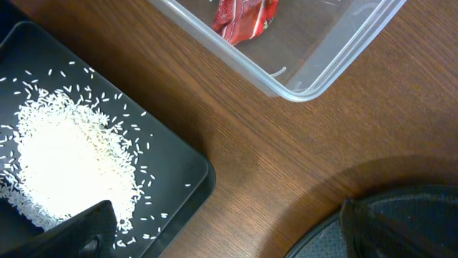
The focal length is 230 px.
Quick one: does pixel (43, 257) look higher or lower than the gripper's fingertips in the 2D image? In the 2D image, pixel (43, 257) appears lower than the gripper's fingertips.
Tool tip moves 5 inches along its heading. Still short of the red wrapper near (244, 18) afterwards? Yep
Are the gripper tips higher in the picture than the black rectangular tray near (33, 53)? Nope.
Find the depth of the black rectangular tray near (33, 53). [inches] I'd estimate 9.3 inches.
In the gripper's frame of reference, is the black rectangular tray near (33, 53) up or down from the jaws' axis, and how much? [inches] It's 1.5 inches up.
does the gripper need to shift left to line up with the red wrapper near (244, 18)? Nope
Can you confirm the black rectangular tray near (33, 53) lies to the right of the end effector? Nope
